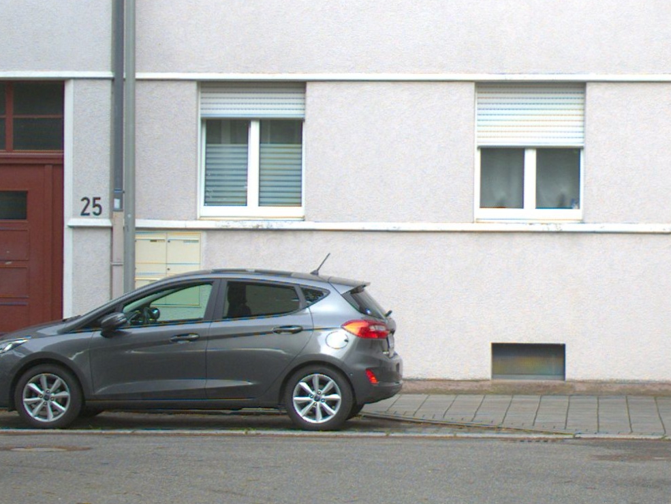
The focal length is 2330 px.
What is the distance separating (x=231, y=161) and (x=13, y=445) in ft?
23.9

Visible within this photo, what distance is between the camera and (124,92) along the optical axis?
2550 cm

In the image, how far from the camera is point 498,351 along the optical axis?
82.2ft

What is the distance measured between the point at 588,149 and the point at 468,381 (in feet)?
9.23

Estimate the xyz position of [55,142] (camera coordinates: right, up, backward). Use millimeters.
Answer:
(-3088, 1198, -25828)

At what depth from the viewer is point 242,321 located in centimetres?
2132

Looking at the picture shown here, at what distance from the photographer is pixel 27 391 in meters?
21.5

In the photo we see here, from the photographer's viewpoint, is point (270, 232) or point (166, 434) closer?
point (166, 434)

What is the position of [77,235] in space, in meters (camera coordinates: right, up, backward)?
(-2.84, 0.18, -25.78)

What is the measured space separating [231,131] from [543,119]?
11.5 ft

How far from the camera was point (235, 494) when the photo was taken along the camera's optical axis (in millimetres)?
14906

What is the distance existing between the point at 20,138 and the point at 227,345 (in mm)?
7769

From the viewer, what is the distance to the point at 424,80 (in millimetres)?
25157

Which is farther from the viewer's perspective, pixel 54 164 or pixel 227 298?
pixel 54 164

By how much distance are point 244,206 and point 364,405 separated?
4936 mm

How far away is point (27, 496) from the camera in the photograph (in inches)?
580

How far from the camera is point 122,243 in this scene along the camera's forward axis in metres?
25.5

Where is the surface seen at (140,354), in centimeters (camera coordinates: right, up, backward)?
(-178, -93, -2140)

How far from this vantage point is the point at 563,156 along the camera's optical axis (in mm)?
25333

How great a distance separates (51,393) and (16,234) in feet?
13.8
